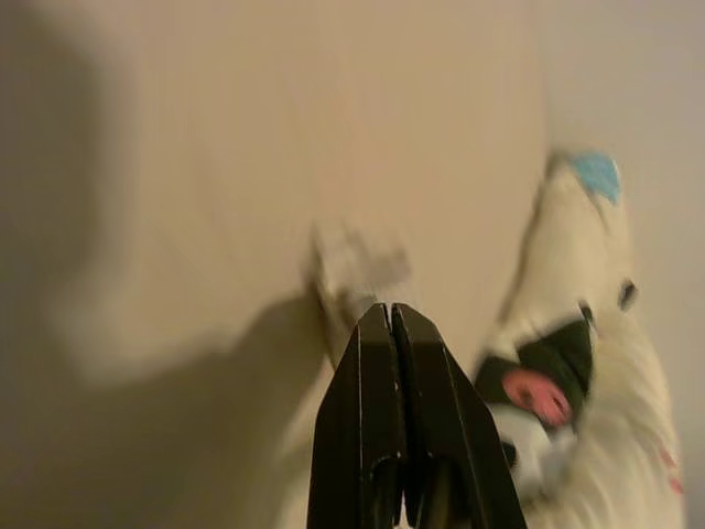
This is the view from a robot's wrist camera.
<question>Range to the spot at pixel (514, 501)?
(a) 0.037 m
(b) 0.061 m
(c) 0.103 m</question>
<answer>b</answer>
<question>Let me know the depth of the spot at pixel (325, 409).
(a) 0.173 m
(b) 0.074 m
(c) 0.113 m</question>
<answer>b</answer>
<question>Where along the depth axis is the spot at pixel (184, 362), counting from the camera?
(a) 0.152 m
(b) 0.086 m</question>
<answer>b</answer>
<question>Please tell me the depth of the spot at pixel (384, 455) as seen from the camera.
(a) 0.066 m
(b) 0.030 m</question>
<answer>a</answer>
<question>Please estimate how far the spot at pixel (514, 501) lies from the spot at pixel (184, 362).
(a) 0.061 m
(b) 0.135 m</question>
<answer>a</answer>
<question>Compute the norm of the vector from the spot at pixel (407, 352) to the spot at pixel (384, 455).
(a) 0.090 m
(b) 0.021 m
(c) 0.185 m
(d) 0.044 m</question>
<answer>b</answer>
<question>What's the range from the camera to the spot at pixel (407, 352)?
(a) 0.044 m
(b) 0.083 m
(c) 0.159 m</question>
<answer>b</answer>
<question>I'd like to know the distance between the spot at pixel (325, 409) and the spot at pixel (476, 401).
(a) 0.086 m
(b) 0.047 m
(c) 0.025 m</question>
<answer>c</answer>
